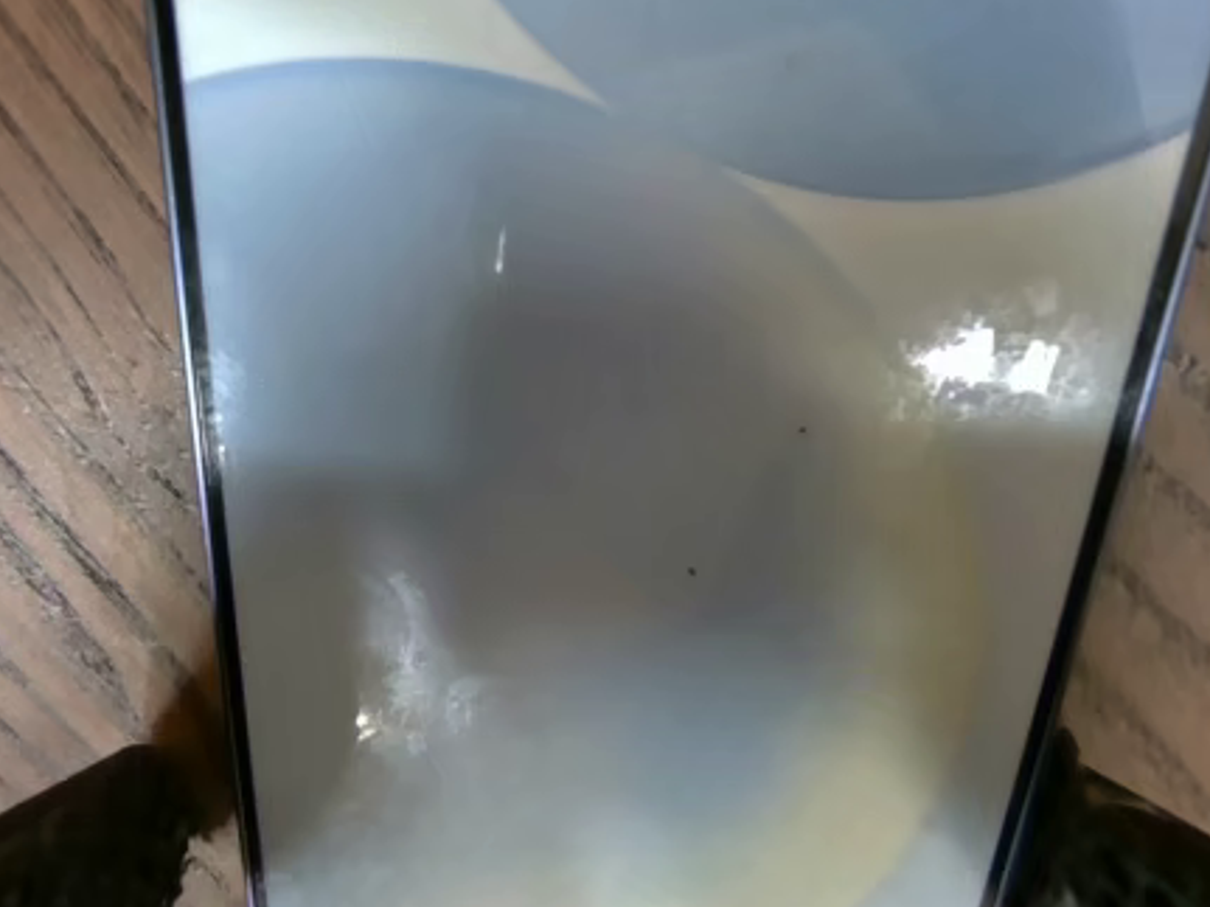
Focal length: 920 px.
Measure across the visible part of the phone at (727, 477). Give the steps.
True size ~ 7.9 cm
Edge pixels: (200, 477), (1118, 477)
Apparent size = 1118 - 200 = 918 px
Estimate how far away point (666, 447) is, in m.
0.07
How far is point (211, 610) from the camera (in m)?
0.09
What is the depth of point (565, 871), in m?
0.09
